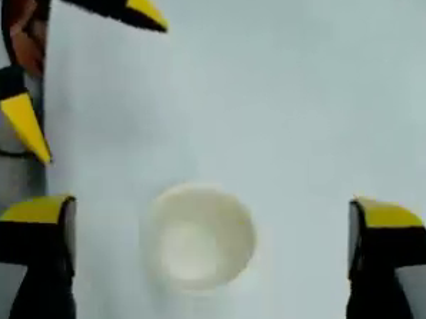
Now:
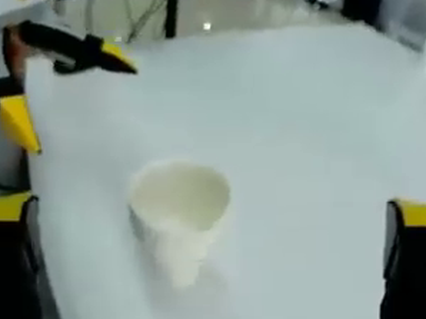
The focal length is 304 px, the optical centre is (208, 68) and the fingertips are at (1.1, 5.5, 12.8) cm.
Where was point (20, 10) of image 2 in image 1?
out of view
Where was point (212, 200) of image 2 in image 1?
[233, 237]
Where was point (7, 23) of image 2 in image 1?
out of view
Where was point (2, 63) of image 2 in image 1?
[1, 46]
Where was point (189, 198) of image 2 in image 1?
[207, 232]
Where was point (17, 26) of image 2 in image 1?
out of view
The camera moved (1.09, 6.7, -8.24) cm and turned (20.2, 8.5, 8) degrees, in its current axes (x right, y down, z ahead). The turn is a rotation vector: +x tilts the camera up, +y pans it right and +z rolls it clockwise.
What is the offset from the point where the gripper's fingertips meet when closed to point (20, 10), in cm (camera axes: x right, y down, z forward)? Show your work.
Same point in image 1: out of view, so can't triangulate
Depth by eye ≈ 24.4 cm
Right of the camera ≈ -17.8 cm
Down from the camera ≈ -5.4 cm
From the fingertips = (right, down, depth) - fingertips = (-17.8, -5.4, 24.4) - (1.1, 5.5, 12.8) = (-18.9, -10.9, 11.6) cm
Between the fingers? no
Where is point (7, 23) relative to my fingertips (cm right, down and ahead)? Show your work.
Same point in image 1: out of view, so can't triangulate
Depth by eye ≈ 23.8 cm
Right of the camera ≈ -18.9 cm
Down from the camera ≈ -4.2 cm
From the fingertips = (right, down, depth) - fingertips = (-18.9, -4.2, 23.8) - (1.1, 5.5, 12.8) = (-20.0, -9.7, 11.0) cm
Between the fingers? no
